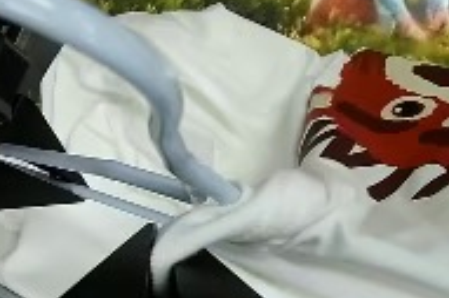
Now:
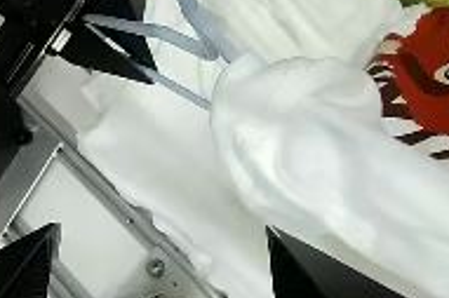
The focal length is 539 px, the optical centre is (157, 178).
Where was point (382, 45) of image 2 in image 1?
[312, 100]
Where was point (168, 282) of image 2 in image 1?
moved
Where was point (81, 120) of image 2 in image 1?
out of view
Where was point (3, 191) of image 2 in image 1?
out of view
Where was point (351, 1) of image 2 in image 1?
[265, 60]
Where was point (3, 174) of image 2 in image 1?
out of view
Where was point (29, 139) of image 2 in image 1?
out of view
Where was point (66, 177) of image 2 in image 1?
out of view
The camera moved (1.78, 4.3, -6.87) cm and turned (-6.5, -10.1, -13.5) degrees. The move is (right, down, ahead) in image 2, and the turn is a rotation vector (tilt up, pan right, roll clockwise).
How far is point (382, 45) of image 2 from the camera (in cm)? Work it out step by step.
Same point in image 1: (312, 100)
Lens distortion: small
Corrected for the turn = (312, 100) rotated by (6.5, 10.1, 13.5) degrees = (449, 83)
Parallax in x = 449 - 382 = 67 px
Pixels from centre = 449 - 157 = 292 px
Depth = (focal length * move right - pixels from centre * move ahead) / parallax = (539 * 1.78 - 292 * (-6.87)) / 67 = (959.42 - (-2006.04)) / 67 = 2965.46 / 67 = 44.3 cm
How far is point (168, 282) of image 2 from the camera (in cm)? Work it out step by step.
Same point in image 1: it moved, so can't triangulate
Depth by eye: about 17.8 cm
